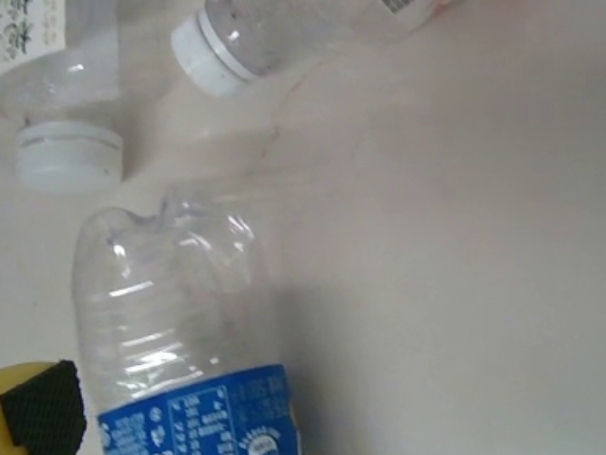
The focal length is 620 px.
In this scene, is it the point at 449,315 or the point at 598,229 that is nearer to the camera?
the point at 598,229

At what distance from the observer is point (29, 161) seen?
0.254m

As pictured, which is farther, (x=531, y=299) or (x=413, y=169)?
(x=413, y=169)

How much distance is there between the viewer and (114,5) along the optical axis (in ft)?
1.003

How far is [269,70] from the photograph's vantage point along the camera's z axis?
22.8 cm

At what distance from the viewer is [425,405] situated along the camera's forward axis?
0.203 meters

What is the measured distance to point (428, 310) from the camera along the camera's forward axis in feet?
0.677

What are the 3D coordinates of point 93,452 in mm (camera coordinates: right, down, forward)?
(-85, 92, 272)

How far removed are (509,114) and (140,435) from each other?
0.152 meters

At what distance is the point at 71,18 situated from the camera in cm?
24.9

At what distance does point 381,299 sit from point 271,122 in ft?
0.279

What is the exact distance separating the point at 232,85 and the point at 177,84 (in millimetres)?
64

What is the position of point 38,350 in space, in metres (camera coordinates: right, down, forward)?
(-0.117, 0.054, 0.297)

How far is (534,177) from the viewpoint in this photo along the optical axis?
193 mm

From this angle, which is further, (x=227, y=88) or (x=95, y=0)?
(x=95, y=0)

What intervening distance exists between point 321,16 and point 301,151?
6.1 cm

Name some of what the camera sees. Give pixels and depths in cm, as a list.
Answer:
- blue-labelled bottle (189, 429): 18.6 cm

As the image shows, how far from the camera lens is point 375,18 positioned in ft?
0.637
